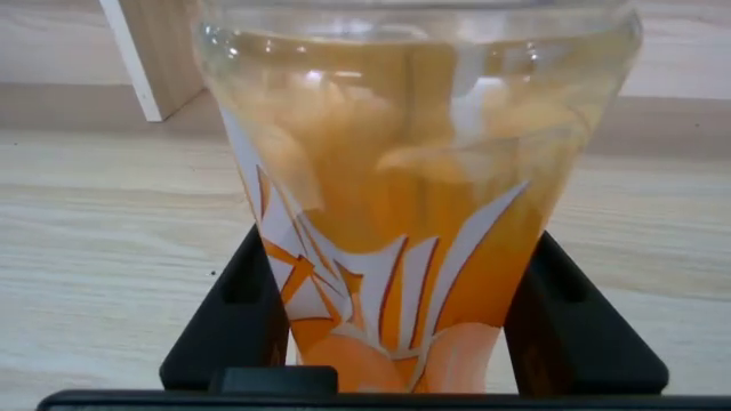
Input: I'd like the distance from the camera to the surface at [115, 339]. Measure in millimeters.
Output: Looks like 198 mm.
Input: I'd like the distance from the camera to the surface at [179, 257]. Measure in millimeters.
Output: Looks like 243 mm.
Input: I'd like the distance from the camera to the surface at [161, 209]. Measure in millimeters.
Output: Looks like 283 mm.
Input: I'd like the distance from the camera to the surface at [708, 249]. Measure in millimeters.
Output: Looks like 229 mm.
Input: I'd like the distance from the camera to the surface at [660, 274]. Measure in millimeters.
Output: Looks like 215 mm.
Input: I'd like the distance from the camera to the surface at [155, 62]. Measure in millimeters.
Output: Looks like 399 mm.
